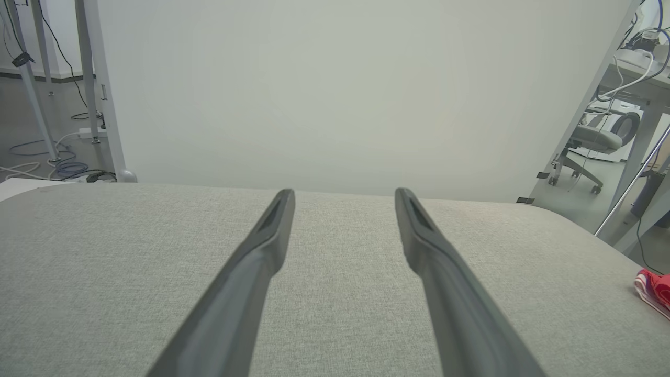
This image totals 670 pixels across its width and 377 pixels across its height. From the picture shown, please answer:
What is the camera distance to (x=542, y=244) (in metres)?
0.433

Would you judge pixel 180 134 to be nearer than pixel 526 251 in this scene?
No

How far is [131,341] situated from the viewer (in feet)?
0.647

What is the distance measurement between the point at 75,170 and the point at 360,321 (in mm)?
1434

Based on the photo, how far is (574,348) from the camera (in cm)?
25.6

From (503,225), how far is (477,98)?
0.347m

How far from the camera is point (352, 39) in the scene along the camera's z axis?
55.9 centimetres

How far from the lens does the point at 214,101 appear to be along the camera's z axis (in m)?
0.595

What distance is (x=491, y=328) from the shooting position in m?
0.055

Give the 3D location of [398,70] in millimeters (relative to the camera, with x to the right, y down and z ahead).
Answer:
(150, -259, 599)

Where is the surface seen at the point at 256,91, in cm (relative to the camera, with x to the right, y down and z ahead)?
(-18.2, -20.7, 59.3)

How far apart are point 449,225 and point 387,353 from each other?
0.874 feet

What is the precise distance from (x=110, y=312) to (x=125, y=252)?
0.255 feet

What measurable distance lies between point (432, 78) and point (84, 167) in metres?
1.440

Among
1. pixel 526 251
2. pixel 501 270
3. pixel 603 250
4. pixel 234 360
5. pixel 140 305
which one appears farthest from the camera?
pixel 603 250

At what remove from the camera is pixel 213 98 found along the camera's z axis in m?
0.592

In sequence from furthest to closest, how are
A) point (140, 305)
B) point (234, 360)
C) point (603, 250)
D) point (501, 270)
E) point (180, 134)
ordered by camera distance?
1. point (180, 134)
2. point (603, 250)
3. point (501, 270)
4. point (140, 305)
5. point (234, 360)

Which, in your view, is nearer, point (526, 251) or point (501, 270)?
point (501, 270)

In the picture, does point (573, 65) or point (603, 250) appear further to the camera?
point (573, 65)

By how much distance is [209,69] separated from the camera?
1.847ft

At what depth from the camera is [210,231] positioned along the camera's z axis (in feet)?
1.062

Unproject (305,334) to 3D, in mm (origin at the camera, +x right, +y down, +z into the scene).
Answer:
(-26, 138, 226)

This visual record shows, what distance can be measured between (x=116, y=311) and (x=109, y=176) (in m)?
1.049
